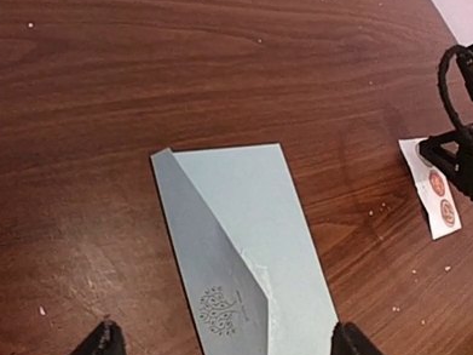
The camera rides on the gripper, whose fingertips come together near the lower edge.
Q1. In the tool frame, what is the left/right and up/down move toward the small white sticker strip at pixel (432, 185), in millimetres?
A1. In the gripper's own frame, pointing the fingers straight at the small white sticker strip at pixel (432, 185) calls for a shift of 229 millimetres to the right and 136 millimetres down.

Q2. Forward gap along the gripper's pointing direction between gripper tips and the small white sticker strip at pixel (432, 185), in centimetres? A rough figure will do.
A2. About 29 centimetres along the axis.

